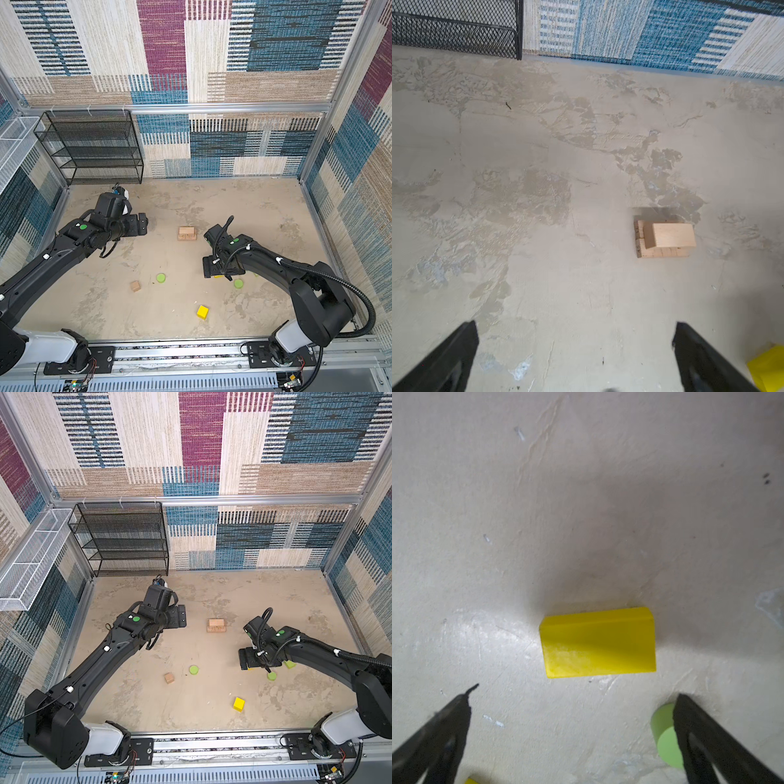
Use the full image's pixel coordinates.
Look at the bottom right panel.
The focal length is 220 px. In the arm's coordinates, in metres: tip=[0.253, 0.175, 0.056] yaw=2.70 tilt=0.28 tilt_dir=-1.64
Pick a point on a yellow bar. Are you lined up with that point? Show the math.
Yellow bar: at (598, 643)
Spot straight below the gripper: (575, 672)
Error right in the picture ≈ 0.013 m
Error up in the picture ≈ 0.017 m
Picture right, in the arm's axes = (cos(yaw), sin(yaw)) = (cos(2.70), sin(2.70)) = (-0.904, 0.427)
Picture up, in the arm's axes = (-sin(yaw), cos(yaw)) = (-0.427, -0.904)
Move = error right × picture right + error up × picture up = 0.013 × (-0.904, 0.427) + 0.017 × (-0.427, -0.904) = (-0.019, -0.010) m
New position = tip + move = (0.253, 0.175) + (-0.019, -0.010) = (0.234, 0.165) m
Length of the move = √((-0.019)² + (-0.010)²) = 0.021 m
Lined up (within 0.02 m)? 0.021 ≥ 0.02, so no
